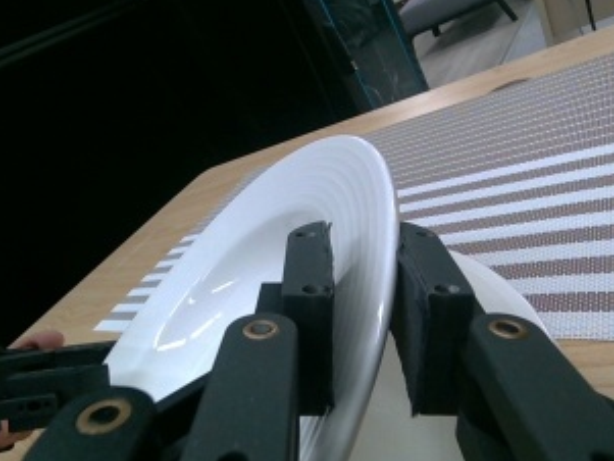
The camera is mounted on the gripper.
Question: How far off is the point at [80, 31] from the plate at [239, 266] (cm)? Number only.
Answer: 131.8

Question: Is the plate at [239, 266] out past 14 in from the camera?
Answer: Nope.

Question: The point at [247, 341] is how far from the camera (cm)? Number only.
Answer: 6.8

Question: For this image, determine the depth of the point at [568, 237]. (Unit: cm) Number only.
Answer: 21.8

